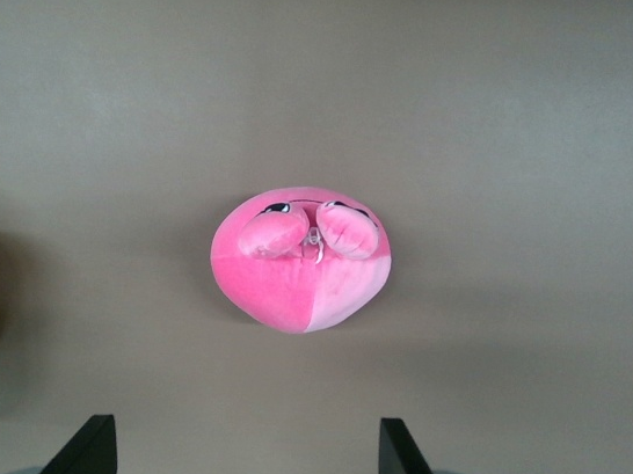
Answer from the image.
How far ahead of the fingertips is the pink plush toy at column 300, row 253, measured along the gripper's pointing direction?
219 millimetres or so.
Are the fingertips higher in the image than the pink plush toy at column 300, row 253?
No.
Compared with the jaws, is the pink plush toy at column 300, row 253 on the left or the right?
I'm going with right.
